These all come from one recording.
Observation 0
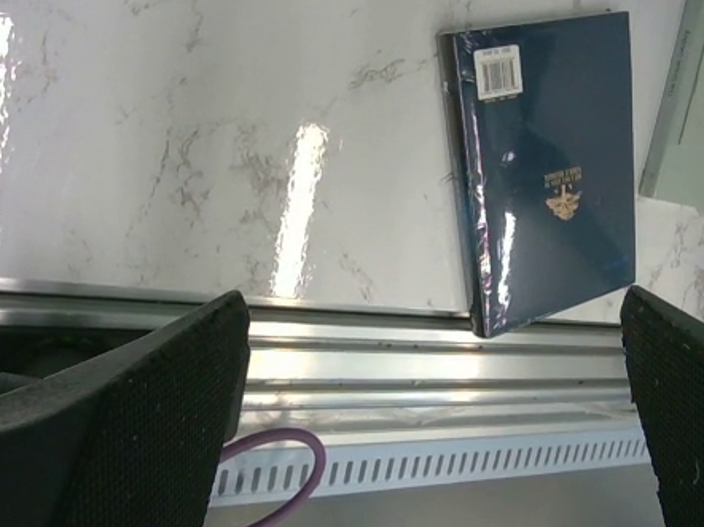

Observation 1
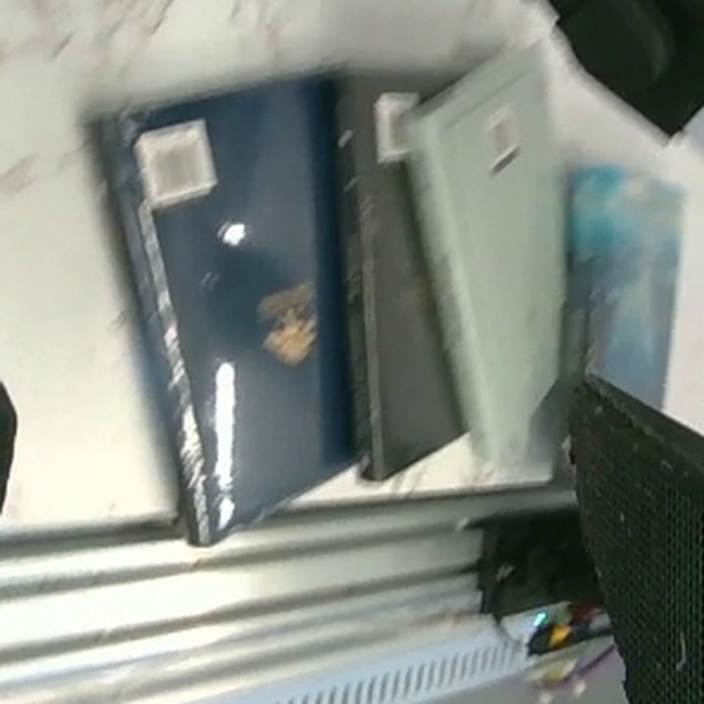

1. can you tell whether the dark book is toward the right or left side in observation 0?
right
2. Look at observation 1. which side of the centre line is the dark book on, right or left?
left
